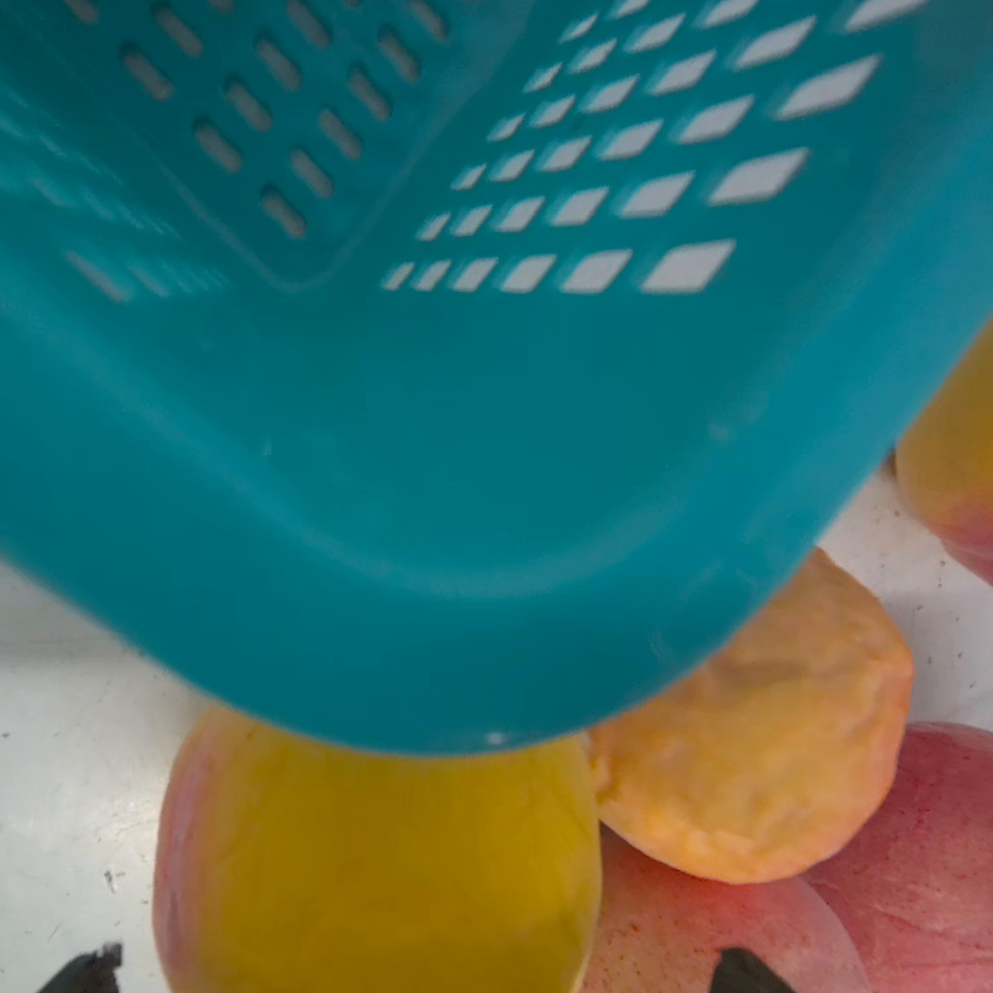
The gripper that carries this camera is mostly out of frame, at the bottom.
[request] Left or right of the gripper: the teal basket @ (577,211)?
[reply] Right.
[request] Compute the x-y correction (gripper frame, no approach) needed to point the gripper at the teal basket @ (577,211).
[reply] 0.023 meters to the right, then 0.090 meters up.
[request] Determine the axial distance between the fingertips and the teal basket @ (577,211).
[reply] 0.037 meters.
